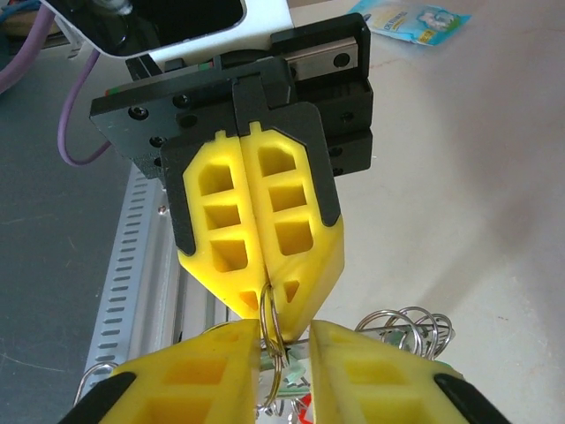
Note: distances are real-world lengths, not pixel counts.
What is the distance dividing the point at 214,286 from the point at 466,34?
541 mm

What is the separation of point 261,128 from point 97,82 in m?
0.566

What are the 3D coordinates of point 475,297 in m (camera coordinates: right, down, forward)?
(0.163, 0.071, 0.288)

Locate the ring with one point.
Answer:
(274, 353)

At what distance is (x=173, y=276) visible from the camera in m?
0.344

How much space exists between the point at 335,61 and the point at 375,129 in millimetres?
298

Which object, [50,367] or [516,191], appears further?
[516,191]

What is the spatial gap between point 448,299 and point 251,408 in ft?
0.870

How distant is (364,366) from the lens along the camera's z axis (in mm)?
71

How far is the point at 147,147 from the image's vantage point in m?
0.132

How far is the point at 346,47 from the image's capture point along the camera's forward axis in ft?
0.404

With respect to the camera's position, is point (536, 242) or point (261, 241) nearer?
point (261, 241)

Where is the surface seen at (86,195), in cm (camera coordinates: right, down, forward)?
(-24.0, -2.0, 42.4)

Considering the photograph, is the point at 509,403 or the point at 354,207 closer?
the point at 509,403

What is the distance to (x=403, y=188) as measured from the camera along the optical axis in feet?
1.173

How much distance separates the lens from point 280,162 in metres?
0.110

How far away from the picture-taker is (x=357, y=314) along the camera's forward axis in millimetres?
296

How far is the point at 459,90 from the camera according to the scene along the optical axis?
421mm
